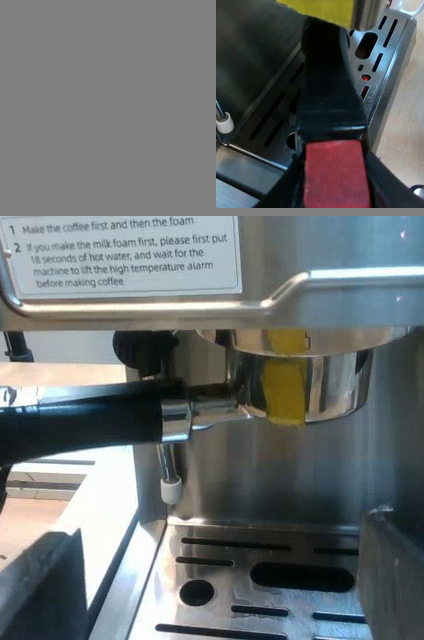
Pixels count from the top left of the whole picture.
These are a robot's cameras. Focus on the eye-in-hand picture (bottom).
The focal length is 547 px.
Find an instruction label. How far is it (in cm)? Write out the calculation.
Location: (120, 249)
Opposite edges: (5, 255), (239, 249)
Apparent size = sqrt((239 - 5)^2 + (255 - 249)^2) = 234 px
Physical size: about 6.9 cm
Depth = focal length * physical size / apparent size = 547 * 6.9 / 234 = 16.1 cm
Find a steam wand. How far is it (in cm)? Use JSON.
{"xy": [167, 469], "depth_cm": 32.4}
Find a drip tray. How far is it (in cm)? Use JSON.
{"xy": [277, 568], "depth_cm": 31.1}
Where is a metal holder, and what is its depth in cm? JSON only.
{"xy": [304, 388], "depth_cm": 20.9}
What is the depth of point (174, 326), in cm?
16.7
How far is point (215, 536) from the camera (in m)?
0.335
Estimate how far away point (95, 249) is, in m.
0.157
